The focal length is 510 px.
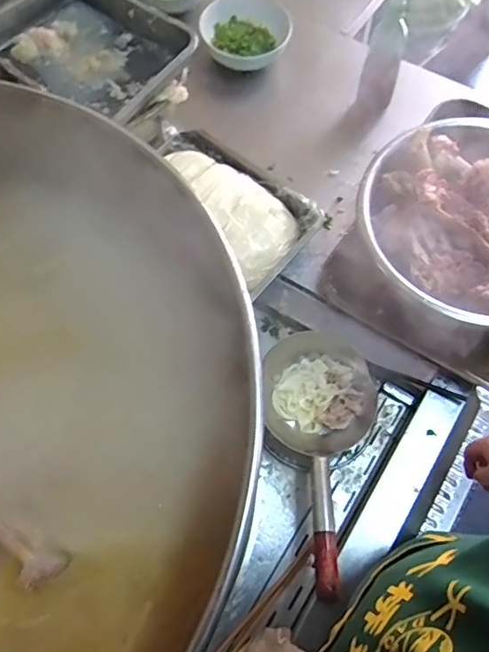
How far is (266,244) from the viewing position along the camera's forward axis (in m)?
0.907

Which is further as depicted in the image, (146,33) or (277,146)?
(277,146)

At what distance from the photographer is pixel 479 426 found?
5.619ft

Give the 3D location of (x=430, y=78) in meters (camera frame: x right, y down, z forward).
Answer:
(0.413, -0.544, 1.168)

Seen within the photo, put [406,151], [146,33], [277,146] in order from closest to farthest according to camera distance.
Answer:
[406,151]
[146,33]
[277,146]

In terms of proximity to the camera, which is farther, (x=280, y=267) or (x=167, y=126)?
(x=167, y=126)

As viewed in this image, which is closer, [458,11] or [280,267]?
[280,267]

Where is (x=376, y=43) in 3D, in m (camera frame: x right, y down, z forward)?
(0.251, -0.531, 1.003)

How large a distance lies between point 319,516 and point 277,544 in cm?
11.1

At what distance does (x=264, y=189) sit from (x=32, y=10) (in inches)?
21.69

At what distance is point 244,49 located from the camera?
3.751 feet

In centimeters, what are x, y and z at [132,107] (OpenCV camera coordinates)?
(-18.8, -36.8, 89.6)

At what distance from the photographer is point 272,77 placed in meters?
1.133

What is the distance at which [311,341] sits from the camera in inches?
35.12

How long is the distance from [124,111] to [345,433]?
65.9cm

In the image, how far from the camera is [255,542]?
79.0 centimetres

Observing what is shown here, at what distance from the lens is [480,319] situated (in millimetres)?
750

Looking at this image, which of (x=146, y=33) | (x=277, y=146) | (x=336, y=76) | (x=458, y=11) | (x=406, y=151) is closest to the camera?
(x=406, y=151)

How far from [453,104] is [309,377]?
27.49 inches

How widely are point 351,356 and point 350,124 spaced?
0.560m

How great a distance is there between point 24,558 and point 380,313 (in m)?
0.625

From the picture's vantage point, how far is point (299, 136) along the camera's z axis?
1.193m

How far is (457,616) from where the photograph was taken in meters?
0.325
